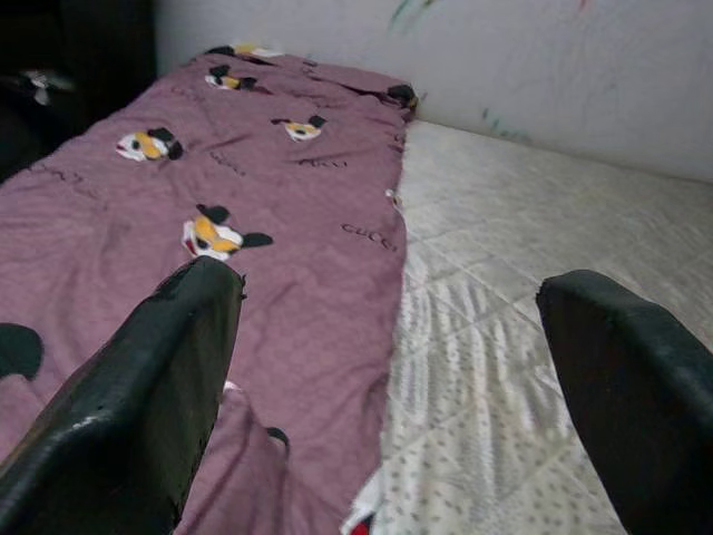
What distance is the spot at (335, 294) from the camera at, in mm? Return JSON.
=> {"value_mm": 599}
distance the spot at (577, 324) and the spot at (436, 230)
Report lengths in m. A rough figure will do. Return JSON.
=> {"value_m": 0.76}
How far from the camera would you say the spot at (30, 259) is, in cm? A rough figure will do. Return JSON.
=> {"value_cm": 56}
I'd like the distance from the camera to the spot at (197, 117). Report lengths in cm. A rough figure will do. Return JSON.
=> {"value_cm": 96}
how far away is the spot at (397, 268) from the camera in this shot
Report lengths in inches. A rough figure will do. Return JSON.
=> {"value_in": 27}
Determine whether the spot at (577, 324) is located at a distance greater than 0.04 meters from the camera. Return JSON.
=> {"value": true}
